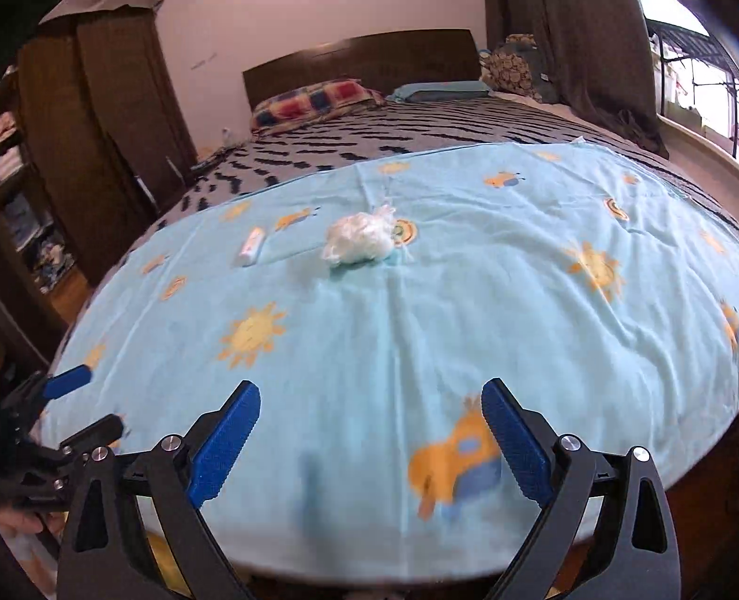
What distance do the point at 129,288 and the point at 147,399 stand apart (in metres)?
0.30

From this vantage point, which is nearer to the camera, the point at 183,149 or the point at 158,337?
the point at 158,337

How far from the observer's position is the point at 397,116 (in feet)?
2.96

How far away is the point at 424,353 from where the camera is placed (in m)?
0.17

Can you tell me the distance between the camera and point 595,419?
10.7cm

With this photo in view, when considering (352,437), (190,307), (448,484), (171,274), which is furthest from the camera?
(171,274)

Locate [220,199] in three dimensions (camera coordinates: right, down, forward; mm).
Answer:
(-348, -236, 584)

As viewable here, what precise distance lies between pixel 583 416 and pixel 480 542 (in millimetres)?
84

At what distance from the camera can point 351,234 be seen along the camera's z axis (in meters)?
0.24

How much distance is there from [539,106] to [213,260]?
57.73 inches

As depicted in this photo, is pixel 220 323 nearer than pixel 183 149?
Yes

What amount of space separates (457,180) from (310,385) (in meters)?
0.32

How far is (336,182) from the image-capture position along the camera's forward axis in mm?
440

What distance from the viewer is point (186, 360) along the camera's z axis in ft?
0.69

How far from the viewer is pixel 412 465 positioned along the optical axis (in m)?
0.12

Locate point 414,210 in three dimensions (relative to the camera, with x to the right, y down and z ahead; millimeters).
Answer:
(49, -98, 304)

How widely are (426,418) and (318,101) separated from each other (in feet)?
4.89

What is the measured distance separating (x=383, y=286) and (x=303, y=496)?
0.16 m

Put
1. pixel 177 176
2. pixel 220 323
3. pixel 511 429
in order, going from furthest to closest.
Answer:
pixel 177 176 > pixel 220 323 > pixel 511 429

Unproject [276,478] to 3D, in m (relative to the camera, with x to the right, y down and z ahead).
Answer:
(-0.051, 0.097, 0.130)

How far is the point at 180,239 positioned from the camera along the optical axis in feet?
1.48

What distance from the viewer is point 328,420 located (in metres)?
0.15

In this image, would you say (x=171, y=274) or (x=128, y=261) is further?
(x=128, y=261)
